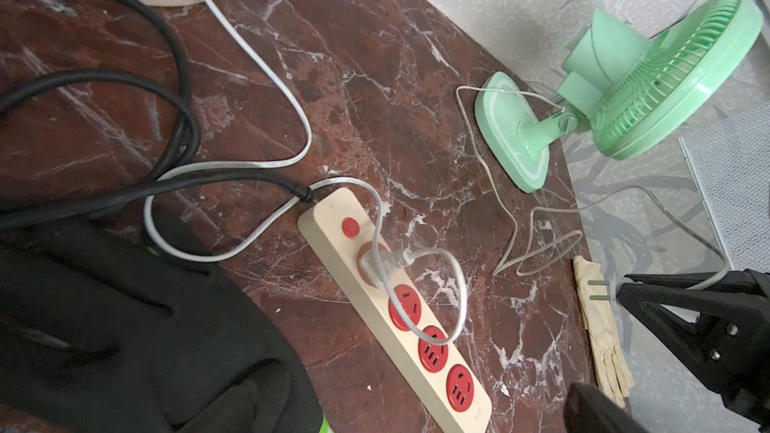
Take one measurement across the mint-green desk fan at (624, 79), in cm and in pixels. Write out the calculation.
True size ≈ 17.2 cm
Edges: (589, 28), (665, 137)
Size in the image = √((665 - 589)² + (137 - 28)²) = 133 px
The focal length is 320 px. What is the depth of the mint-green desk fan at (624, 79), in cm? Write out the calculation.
Depth = focal length × true size / size in the image = 320 × 17.2 / 133 = 41.4 cm
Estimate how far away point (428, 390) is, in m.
0.281
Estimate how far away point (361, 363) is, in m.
0.270
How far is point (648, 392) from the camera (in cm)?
65.1
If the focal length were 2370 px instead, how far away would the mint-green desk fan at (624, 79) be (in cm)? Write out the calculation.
Depth = focal length × true size / size in the image = 2370 × 17.2 / 133 = 306.5 cm
